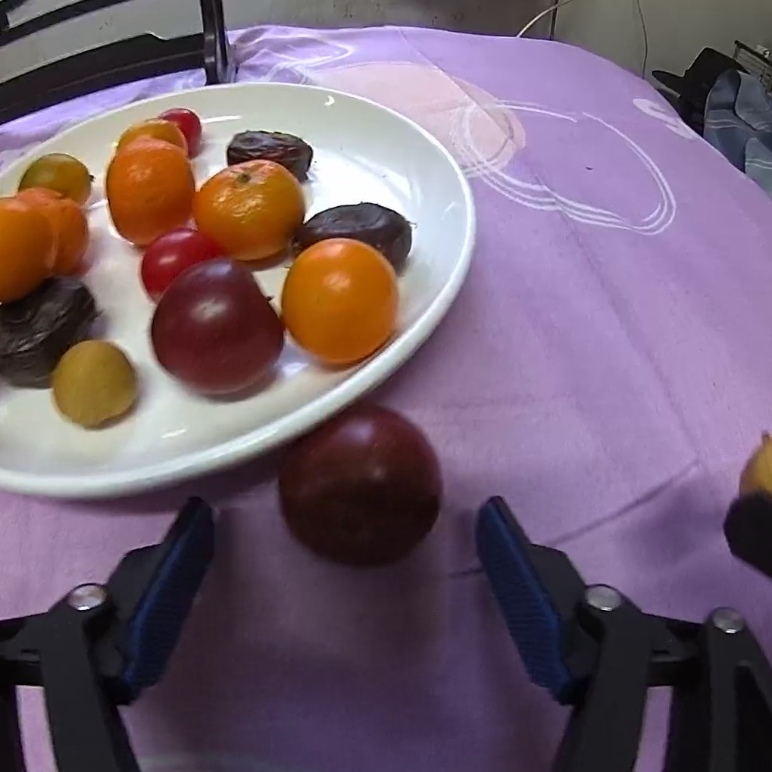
Suppose a light puff of air blows the smooth orange near (340, 287) slightly toward the camera's right. Do the smooth orange near (340, 287) and the round red tomato near (176, 250) end up closer together or further apart? Format: JSON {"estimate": "further apart"}
To pass between the smooth orange near (340, 287) and the round red tomato near (176, 250) without going around either, which side of the smooth orange near (340, 287) should the fingers skim past, left or right? Format: JSON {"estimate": "left"}
